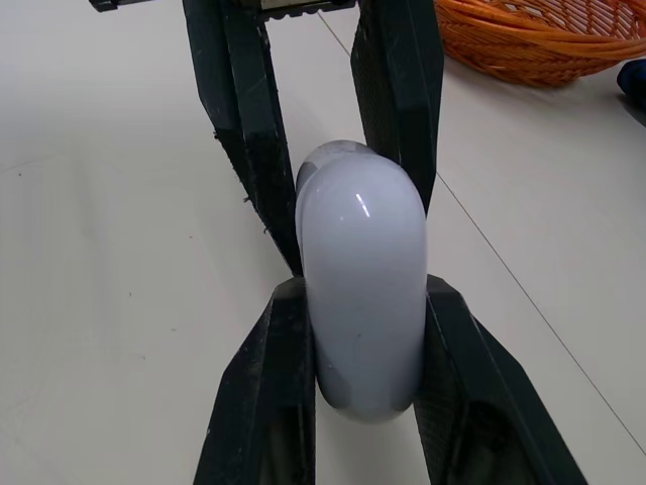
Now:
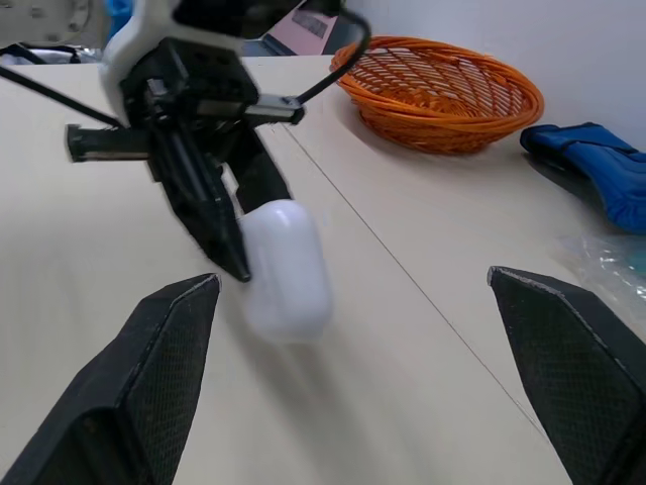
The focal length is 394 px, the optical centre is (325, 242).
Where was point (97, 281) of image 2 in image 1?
[84, 203]
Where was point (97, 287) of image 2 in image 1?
[83, 211]
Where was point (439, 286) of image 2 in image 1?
[526, 251]
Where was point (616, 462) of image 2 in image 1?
on the gripper
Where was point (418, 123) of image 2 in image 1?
[506, 38]
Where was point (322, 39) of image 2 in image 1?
out of view
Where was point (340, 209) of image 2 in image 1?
hidden
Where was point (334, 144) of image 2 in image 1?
hidden
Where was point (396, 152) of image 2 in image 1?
[467, 75]
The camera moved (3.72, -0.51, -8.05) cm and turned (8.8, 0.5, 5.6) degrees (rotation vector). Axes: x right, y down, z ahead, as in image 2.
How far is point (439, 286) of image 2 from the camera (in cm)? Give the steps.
Same point in image 1: (526, 251)
Lens distortion: small
Corrected for the turn = (526, 251) rotated by (-8.8, -0.5, -5.6) degrees = (527, 292)
Disparity in x = 527 - 439 = 88 px
Pixels from centre = 527 - 325 = 202 px
Depth = (focal length * move right - pixels from centre * move ahead) / disparity = (394 * 3.72 - 202 * (-8.05)) / 88 = (1465.68 - (-1626.1)) / 88 = 3091.78 / 88 = 35.1 cm
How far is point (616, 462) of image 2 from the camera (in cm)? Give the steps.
Same point in image 1: it moves with the camera, so can't triangulate
Estimated depth ~ 6.2 cm
